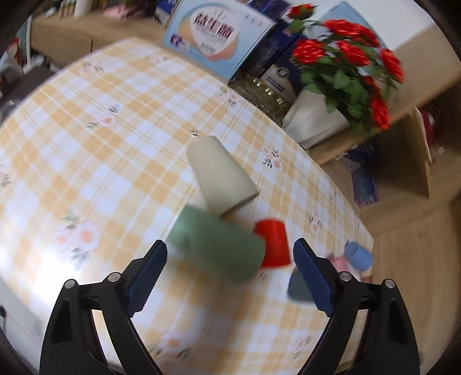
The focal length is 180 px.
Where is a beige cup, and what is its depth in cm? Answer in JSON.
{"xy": [222, 176], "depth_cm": 21.8}
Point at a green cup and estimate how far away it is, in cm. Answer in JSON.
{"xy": [216, 248], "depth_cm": 18.3}
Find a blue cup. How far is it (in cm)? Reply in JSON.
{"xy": [359, 255], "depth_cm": 38.7}
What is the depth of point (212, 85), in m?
0.38
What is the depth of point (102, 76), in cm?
23.1
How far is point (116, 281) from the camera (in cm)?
6.2
